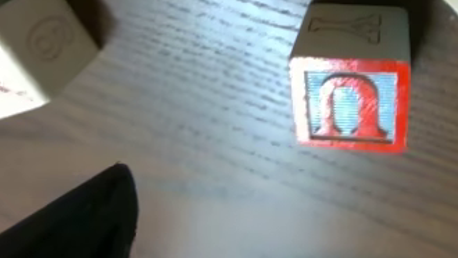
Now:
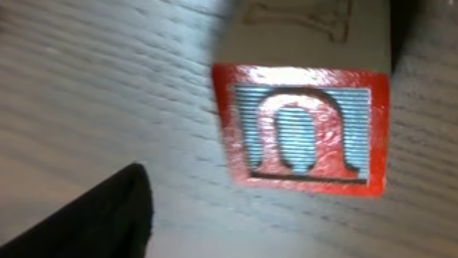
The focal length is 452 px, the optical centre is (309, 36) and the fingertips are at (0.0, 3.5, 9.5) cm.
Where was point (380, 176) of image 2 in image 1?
[403, 137]
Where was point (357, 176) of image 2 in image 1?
[386, 137]
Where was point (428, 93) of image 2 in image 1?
[436, 85]
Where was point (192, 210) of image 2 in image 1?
[247, 180]
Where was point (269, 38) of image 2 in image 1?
[326, 41]
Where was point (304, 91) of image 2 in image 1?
[352, 75]
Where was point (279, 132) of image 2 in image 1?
[334, 105]
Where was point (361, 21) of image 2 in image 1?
[389, 30]
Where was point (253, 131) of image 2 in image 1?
[315, 104]
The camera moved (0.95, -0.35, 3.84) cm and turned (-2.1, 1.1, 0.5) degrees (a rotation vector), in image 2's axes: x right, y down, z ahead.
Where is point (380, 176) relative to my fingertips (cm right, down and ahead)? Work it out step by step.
In image 1: (403, 137)
Lens distortion: small
With the camera's turn undone = (403, 137) rotated by (2.1, -1.1, -0.5) degrees = (394, 119)
Parallax in y = 119 - 176 = -57 px
Pixels from centre = 119 - 36 = 83 px
Depth = (focal length * move down - pixels from centre * move ahead) / parallax = (452 * (-0.35) - 83 * 3.84) / (-57) = (-158.2 - 318.72) / (-57) = -476.92 / (-57) = 8.4 cm
Right of the camera = (x - centre x) * depth / focal length = (380 - 309) * 8.4 / 452 = 1.3 cm
Down from the camera = (y - centre y) * depth / focal length = (176 - 36) * 8.4 / 452 = 2.6 cm
Offset = (right, down, depth) - fingertips = (1.3, 2.6, 8.4) - (0.0, 3.5, 9.5) = (1.3, -0.9, -1.1) cm
Between the fingers? maybe
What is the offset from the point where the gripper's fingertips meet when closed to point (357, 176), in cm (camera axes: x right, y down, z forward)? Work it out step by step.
In image 1: (386, 137)
Lens distortion: small
With the camera's turn undone = (386, 137) rotated by (2.1, -1.1, -0.5) degrees = (377, 119)
Parallax in y = 119 - 176 = -57 px
Pixels from centre = 119 - 36 = 83 px
Depth = (focal length * move down - pixels from centre * move ahead) / parallax = (452 * (-0.35) - 83 * 3.84) / (-57) = (-158.2 - 318.72) / (-57) = -476.92 / (-57) = 8.4 cm
Right of the camera = (x - centre x) * depth / focal length = (357 - 309) * 8.4 / 452 = 0.9 cm
Down from the camera = (y - centre y) * depth / focal length = (176 - 36) * 8.4 / 452 = 2.6 cm
Offset = (right, down, depth) - fingertips = (0.9, 2.6, 8.4) - (0.0, 3.5, 9.5) = (0.9, -0.9, -1.1) cm
Between the fingers? maybe
